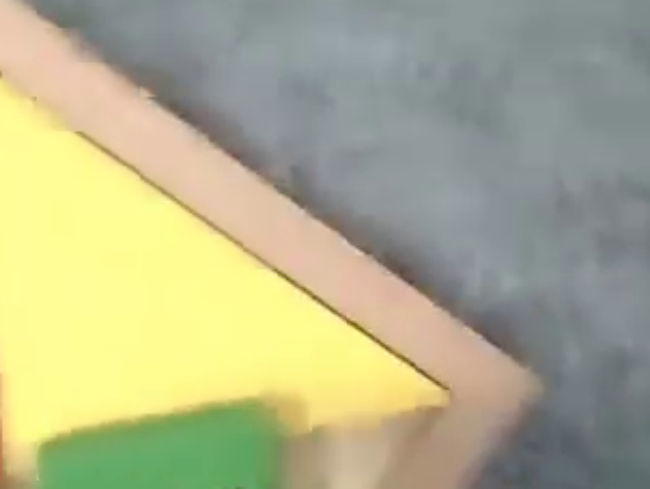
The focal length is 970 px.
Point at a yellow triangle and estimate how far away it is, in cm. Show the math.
Location: (123, 309)
Opposite edges: (16, 465), (192, 215)
Apparent size = sqrt((192 - 16)^2 + (465 - 215)^2) = 306 px
Actual size: about 4.7 cm
Depth = focal length * actual size / apparent size = 970 * 4.7 / 306 = 14.9 cm
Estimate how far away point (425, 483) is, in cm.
15.6
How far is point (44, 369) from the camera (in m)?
0.147
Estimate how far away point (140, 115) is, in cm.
14.7
